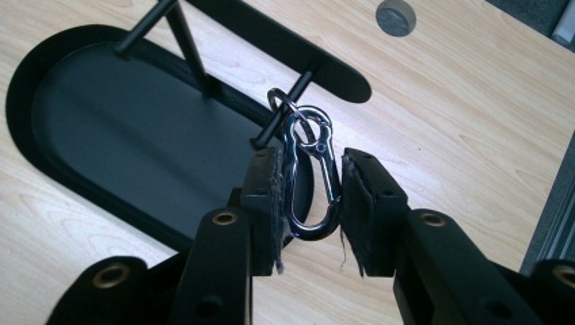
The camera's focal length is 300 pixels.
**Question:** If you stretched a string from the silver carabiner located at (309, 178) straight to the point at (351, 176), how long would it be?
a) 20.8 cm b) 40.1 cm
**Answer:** a) 20.8 cm

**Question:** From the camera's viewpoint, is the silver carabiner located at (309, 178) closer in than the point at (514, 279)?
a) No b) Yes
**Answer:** a) No

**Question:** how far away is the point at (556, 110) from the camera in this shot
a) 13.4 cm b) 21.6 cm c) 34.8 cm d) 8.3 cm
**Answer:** c) 34.8 cm

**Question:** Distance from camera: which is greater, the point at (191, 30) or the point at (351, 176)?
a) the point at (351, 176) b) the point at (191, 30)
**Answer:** b) the point at (191, 30)

